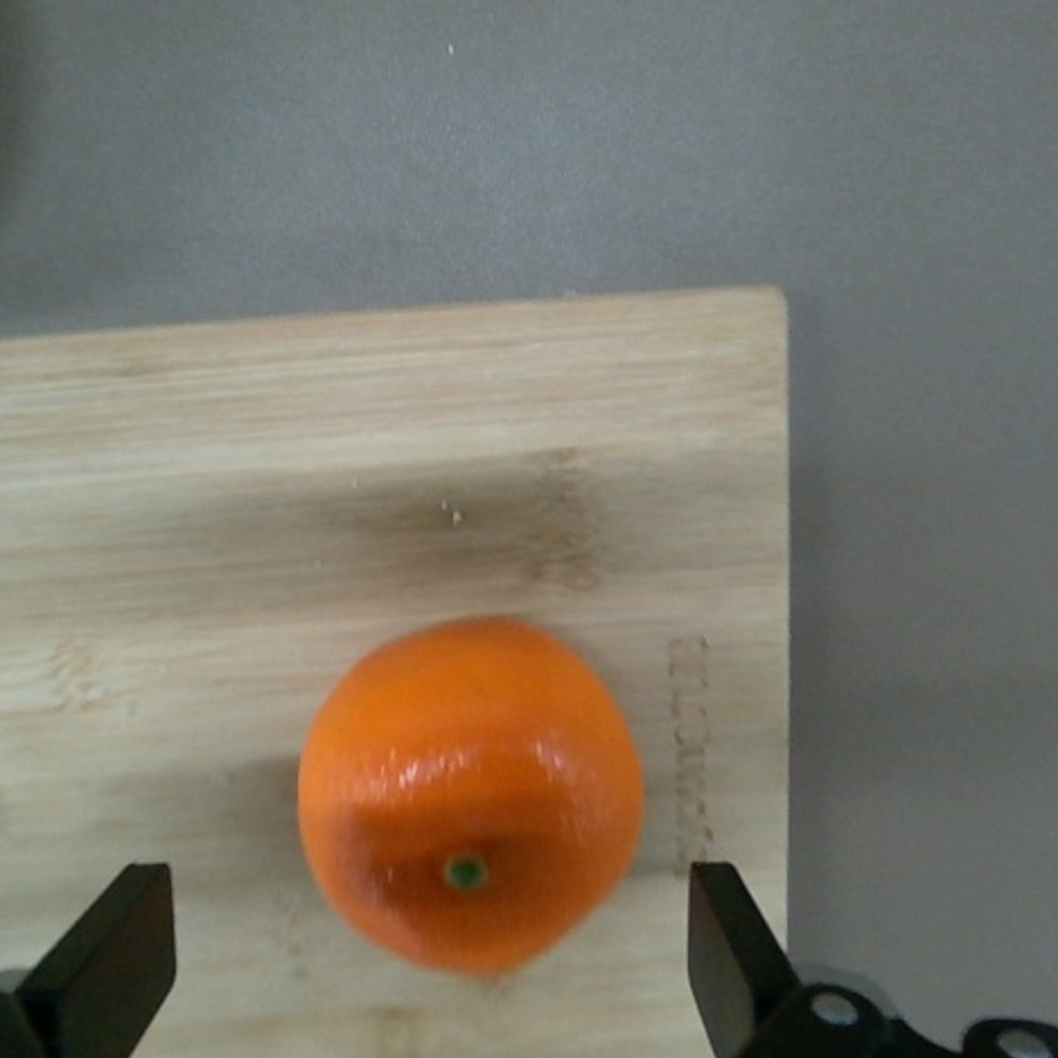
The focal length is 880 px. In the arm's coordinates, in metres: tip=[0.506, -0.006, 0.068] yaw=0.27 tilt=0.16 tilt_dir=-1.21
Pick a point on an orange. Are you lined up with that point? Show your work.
Orange: at (472, 790)
Spot straight below the gripper: (433, 874)
Gap right in the image ≈ 0.008 m
Gap up in the image ≈ 0.015 m
Image right, in the arm's axes = (cos(yaw), sin(yaw)) = (cos(0.27), sin(0.27)) = (0.964, 0.267)
Image up, in the arm's axes = (-sin(yaw), cos(yaw)) = (-0.267, 0.964)
Move = gap right × image right + gap up × image up = 0.008 × (0.964, 0.267) + 0.015 × (-0.267, 0.964) = (0.004, 0.017) m
Goal = tip + move = (0.506, -0.006) + (0.004, 0.017) = (0.510, 0.011) m
Distance to move = √(0.004² + 0.017²) = 0.017 m
Lined up (within 0.02 m)? 0.017 < 0.02, so yes
